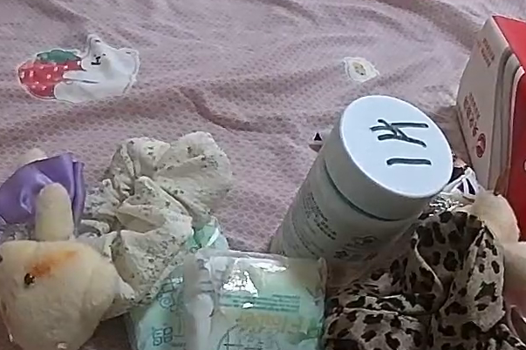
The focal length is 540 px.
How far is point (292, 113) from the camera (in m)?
0.344
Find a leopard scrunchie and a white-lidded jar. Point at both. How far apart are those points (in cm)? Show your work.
Leopard scrunchie: pixel (420, 318), depth ≈ 19.9 cm
White-lidded jar: pixel (367, 187), depth ≈ 19.1 cm
Offset in the image plane ≈ 5.4 cm
Depth offset = 19.9 - 19.1 = 0.8 cm
Total distance = √(offset in the image plane² + depth offset²) = √(5.4² + 0.8²) = 5.5 cm
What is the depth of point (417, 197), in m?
0.190
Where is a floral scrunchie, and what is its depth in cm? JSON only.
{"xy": [162, 187], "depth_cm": 24.3}
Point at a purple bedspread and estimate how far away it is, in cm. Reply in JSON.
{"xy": [193, 4], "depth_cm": 44.8}
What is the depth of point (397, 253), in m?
0.238
